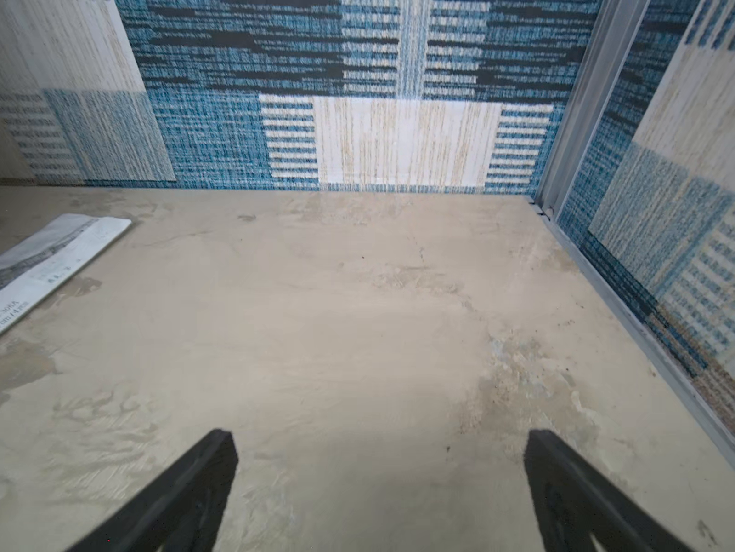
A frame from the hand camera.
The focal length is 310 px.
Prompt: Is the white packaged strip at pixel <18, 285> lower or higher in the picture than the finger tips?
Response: Higher

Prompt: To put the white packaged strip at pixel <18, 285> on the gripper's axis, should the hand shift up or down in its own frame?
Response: Down

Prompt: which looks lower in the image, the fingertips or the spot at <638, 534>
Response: The spot at <638, 534>

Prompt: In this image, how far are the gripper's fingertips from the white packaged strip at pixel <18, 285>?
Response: Roughly 36.2 centimeters

